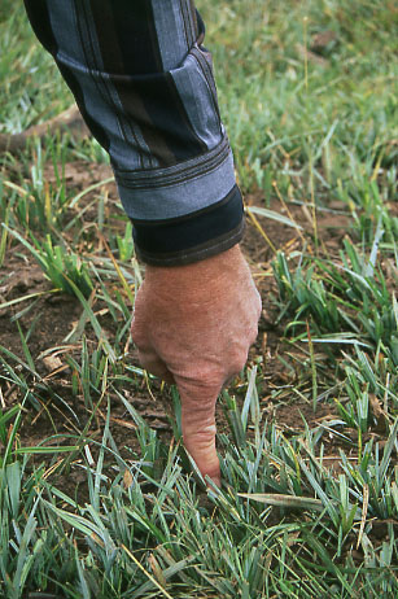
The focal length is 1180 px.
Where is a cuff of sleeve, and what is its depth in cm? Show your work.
Location: (191, 234)
Opposite edges: (136, 252), (243, 217)
Size in the image = √((243 − 136)² + (252 − 217)²) = 113 px
Physical size ≈ 8.8 cm
Depth = focal length × physical size ÷ size in the image = 1180 × 8.8 ÷ 113 = 91.9 cm
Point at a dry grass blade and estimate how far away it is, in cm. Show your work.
Location: (284, 501)
Opposite edges: (237, 494), (323, 507)
Size in the image = √((323 − 237)² + (507 − 494)²) = 87 px
Physical size ≈ 7.5 cm
Depth = focal length × physical size ÷ size in the image = 1180 × 7.5 ÷ 87 = 101.7 cm
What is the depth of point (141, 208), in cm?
91.7
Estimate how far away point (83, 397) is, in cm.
119.4
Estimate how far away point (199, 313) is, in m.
0.947
